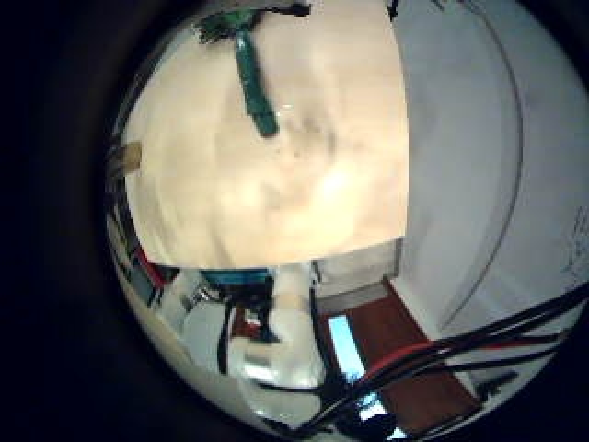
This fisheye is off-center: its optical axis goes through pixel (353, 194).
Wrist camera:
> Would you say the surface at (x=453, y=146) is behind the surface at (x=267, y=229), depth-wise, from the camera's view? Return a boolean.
true
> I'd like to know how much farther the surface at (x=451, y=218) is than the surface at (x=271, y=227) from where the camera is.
42.4 centimetres
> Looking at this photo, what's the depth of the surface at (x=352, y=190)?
31.3 centimetres
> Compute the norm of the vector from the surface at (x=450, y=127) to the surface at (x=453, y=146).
10.3 centimetres
